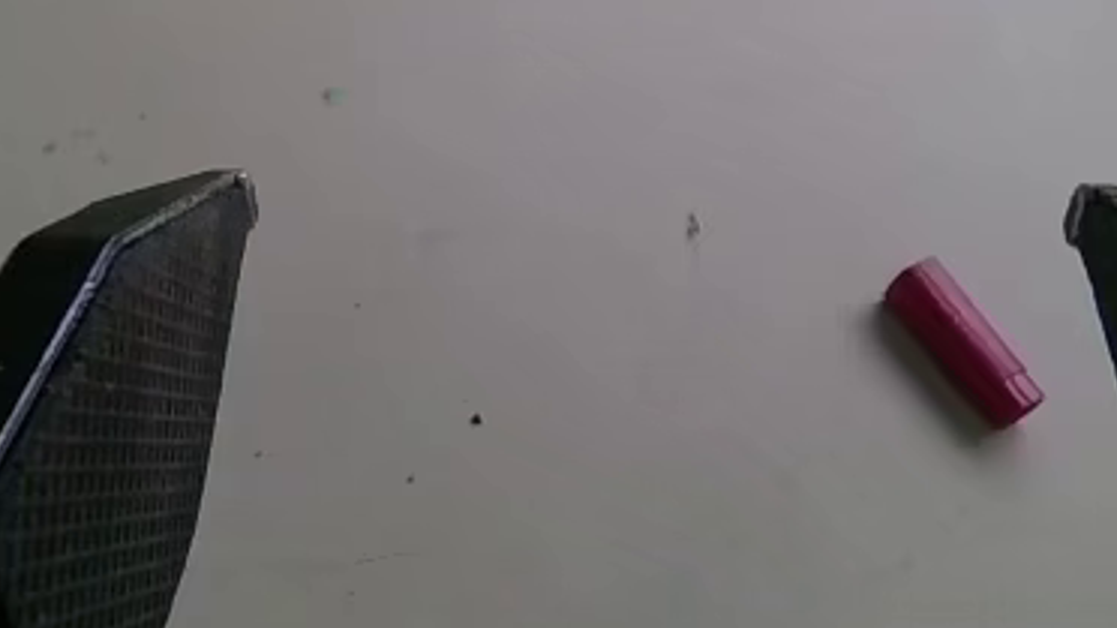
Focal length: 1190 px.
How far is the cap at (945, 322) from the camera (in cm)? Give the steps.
Actual size ≈ 3.3 cm
Edges: (900, 270), (1025, 416)
Apparent size = sqrt((1025 - 900)^2 + (416 - 270)^2) = 192 px
Depth = focal length * actual size / apparent size = 1190 * 3.3 / 192 = 20.5 cm
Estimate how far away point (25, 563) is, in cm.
6.1
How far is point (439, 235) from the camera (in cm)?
21.9
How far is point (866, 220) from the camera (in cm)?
23.3
